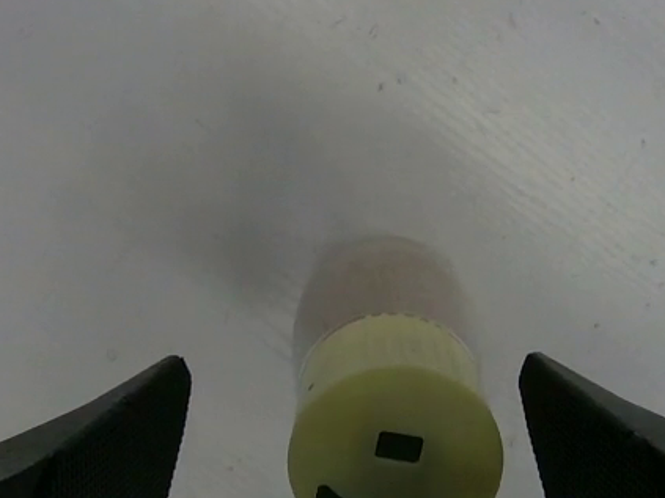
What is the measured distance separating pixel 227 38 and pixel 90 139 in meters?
0.060

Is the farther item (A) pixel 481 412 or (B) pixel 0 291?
(B) pixel 0 291

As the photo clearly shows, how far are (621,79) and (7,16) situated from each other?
0.207 metres

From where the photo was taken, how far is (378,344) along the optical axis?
0.138 metres

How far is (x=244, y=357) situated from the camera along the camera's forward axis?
0.235 m

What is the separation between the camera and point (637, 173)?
21.1 centimetres

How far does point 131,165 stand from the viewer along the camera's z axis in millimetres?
222

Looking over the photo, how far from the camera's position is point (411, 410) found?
12.4cm

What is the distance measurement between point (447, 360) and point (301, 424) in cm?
3.4

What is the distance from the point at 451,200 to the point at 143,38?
0.387 feet

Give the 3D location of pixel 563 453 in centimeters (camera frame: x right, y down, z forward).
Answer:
(4.5, 4.0, 11.6)

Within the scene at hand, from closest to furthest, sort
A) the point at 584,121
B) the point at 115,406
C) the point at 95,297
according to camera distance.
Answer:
the point at 115,406, the point at 584,121, the point at 95,297

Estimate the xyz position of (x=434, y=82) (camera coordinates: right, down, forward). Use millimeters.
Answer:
(35, -56, 210)

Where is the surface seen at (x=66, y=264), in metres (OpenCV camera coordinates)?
(-0.098, 0.006, 0.231)

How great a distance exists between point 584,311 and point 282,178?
12.0 centimetres

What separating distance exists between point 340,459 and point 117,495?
0.145 ft

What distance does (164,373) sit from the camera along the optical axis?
134mm

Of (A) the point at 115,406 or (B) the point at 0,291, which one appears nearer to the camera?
(A) the point at 115,406

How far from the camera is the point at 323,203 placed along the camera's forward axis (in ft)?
0.724

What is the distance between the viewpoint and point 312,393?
13.3 centimetres

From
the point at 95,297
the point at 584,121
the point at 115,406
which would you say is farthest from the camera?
the point at 95,297

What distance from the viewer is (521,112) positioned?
210 millimetres

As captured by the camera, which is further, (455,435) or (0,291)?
(0,291)
